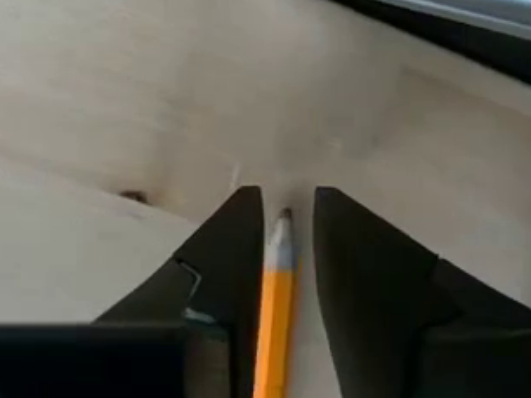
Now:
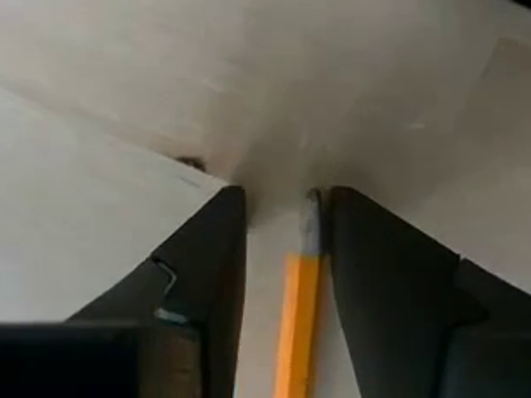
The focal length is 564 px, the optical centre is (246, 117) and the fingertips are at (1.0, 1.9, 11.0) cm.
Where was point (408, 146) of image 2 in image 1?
[331, 168]
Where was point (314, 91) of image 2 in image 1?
[243, 123]
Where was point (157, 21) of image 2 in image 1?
[94, 67]
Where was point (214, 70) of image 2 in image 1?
[153, 110]
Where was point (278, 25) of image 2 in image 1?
[207, 64]
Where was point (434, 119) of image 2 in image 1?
[351, 141]
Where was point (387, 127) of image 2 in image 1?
[310, 153]
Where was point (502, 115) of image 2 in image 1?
[409, 134]
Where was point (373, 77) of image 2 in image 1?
[295, 106]
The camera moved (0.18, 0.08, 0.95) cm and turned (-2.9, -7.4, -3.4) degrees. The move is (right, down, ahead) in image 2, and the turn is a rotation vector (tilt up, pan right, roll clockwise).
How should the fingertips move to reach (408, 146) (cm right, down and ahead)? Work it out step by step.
Match in image 1: (331, 168)
Lens distortion: small
Without the rotation = (331, 168) rotated by (2.9, 7.4, 3.4) degrees = (404, 148)
Shift in x = 404 - 408 = -4 px, too small to triangulate
Estimated depth ≈ 10.7 cm
Right of the camera = (x - centre x) × depth / focal length = (408 - 246) × 10.7 / 564 = 3.1 cm
Down from the camera = (y - centre y) × depth / focal length = (146 - 117) × 10.7 / 564 = 0.6 cm
Offset = (right, down, depth) - fingertips = (3.1, 0.6, 10.7) - (1.0, 1.9, 11.0) = (2.1, -1.3, -0.3) cm
Between the fingers? maybe
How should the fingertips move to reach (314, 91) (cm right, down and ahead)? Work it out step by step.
Match in image 1: (243, 123)
Lens distortion: small
Without the rotation = (243, 123) rotated by (2.9, 7.4, 3.4) degrees = (317, 96)
Shift in y = 96 - 91 = 5 px, too small to triangulate
Estimated depth ≈ 10.5 cm
Right of the camera = (x - centre x) × depth / focal length = (314 - 246) × 10.5 / 564 = 1.3 cm
Down from the camera = (y - centre y) × depth / focal length = (91 - 117) × 10.5 / 564 = -0.5 cm
Offset = (right, down, depth) - fingertips = (1.3, -0.5, 10.5) - (1.0, 1.9, 11.0) = (0.3, -2.4, -0.5) cm
Between the fingers? no
